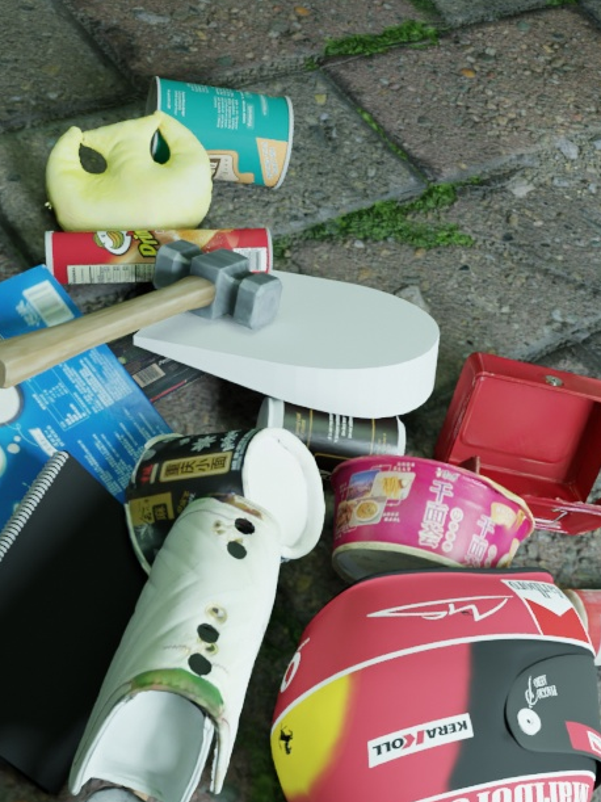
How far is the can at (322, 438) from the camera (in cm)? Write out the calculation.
Edge pixels: (256, 424), (405, 447)
Physical span across the line of sight ≈ 13.9 cm
Span in pixels = √((405 - 256)² + (447 - 424)²) = 151 px
Focal length ≈ 1200 px
Distance from the camera = focal length · physical span / span in pixels = 1200 · 13.9 / 151 = 110.5 cm
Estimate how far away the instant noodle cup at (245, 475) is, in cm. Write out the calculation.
Edge pixels: (124, 504), (325, 504)
Physical span across the line of sight ≈ 15.9 cm
Span in pixels = 325 - 124 = 201 px
Distance from the camera = focal length · physical span / span in pixels = 1200 · 15.9 / 201 = 94.9 cm
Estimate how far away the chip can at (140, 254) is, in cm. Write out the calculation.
Edge pixels: (45, 258), (272, 254)
Physical span across the line of sight ≈ 22.2 cm
Span in pixels = √((272 - 45)² + (258 - 254)²) = 227 px
Distance from the camera = focal length · physical span / span in pixels = 1200 · 22.2 / 227 = 117.4 cm
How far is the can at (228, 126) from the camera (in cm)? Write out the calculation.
Edge pixels: (147, 111), (293, 133)
Physical span across the line of sight ≈ 15.9 cm
Span in pixels = √((293 - 147)² + (133 - 111)²) = 148 px
Distance from the camera = focal length · physical span / span in pixels = 1200 · 15.9 / 148 = 128.9 cm
